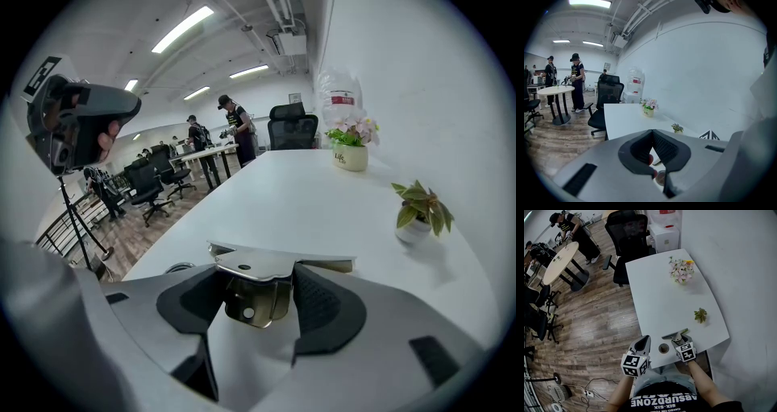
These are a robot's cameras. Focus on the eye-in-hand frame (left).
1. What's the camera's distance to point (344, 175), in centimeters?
roughly 30.8 centimeters
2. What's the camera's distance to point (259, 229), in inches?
roughly 7.1 inches
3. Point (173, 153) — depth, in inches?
roughly 126.6 inches
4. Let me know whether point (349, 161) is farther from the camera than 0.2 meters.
yep
